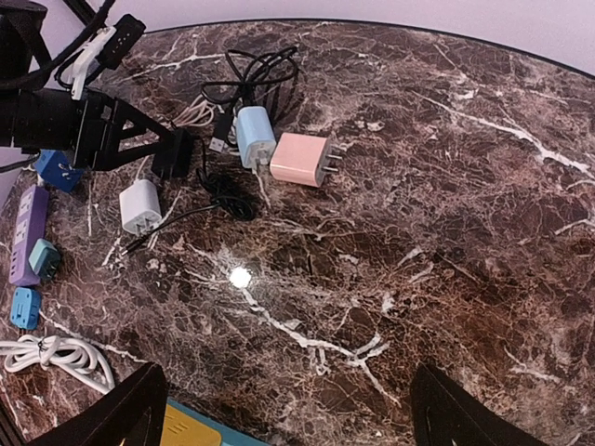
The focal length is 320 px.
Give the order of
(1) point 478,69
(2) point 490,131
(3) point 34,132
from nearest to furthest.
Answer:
(3) point 34,132
(2) point 490,131
(1) point 478,69

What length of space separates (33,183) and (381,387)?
62.4cm

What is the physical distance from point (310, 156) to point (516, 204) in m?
0.183

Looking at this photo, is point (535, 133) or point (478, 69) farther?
point (478, 69)

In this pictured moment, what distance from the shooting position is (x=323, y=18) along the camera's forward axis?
40.3cm

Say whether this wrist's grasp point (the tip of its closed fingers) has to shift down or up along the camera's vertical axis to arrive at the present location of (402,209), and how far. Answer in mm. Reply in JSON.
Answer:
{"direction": "up", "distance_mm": 64}

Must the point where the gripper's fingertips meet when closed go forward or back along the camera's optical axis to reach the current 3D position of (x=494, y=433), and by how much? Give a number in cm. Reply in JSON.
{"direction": "back", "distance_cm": 4.2}

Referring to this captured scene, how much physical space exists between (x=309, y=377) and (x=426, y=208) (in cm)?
16.3

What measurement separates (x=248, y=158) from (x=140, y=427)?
24.2 centimetres

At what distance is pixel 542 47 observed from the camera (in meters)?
0.271

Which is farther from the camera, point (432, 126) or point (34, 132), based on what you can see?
point (432, 126)

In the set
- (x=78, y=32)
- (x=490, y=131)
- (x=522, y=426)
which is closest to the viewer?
(x=522, y=426)

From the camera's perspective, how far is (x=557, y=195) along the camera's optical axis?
0.694 feet

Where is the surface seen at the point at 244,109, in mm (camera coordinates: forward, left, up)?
(278, 40, 105)

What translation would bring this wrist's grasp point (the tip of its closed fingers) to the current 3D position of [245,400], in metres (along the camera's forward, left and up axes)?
(0.134, 0.035, -0.090)

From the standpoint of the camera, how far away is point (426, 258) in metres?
0.231

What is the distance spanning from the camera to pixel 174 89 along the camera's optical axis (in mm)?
404

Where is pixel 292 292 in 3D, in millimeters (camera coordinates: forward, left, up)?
(252, -3, -55)

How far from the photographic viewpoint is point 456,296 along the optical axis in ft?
0.700

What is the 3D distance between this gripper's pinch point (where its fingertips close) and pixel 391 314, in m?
0.152

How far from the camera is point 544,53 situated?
0.276 metres

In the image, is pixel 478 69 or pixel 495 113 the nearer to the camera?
pixel 495 113

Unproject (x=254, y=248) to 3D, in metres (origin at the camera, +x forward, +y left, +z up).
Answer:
(0.276, 0.030, -0.021)

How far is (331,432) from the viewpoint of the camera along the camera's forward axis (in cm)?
20.1

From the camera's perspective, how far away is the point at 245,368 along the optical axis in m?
0.238

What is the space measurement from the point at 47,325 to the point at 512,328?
19.76 inches

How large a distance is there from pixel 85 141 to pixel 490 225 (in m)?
0.343
